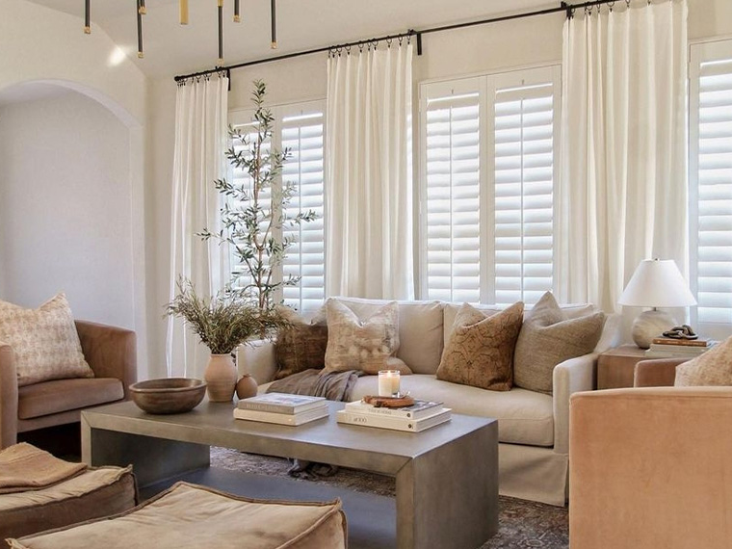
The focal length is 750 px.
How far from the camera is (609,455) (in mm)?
2184

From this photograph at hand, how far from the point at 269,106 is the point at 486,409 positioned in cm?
317

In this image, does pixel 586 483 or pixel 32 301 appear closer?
pixel 586 483

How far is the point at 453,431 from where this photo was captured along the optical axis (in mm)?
2784

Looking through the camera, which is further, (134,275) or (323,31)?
(134,275)

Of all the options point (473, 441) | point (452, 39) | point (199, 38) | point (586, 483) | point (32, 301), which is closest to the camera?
point (586, 483)

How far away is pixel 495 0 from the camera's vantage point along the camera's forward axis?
15.0ft

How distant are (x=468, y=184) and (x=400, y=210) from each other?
0.49m

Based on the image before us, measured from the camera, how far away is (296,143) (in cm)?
560

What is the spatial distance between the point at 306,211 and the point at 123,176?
237 centimetres

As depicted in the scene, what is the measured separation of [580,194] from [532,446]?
1.56 metres

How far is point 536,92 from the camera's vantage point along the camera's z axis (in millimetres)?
4554

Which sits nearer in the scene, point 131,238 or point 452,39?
point 452,39

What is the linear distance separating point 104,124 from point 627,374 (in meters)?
5.56

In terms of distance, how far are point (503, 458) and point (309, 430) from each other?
1.19m

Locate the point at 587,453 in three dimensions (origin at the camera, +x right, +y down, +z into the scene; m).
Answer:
(0.66, 0.53, 2.22)

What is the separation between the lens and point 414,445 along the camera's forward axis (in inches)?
101

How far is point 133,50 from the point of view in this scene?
6.15 metres

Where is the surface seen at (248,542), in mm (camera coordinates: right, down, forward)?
(-276, 629, 1765)

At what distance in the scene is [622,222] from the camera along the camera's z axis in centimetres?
418

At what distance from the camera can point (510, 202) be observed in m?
4.64

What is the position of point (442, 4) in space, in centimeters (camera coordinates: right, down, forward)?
(48, -169, 470)

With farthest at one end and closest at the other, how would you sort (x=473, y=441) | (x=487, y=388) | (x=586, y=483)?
(x=487, y=388)
(x=473, y=441)
(x=586, y=483)
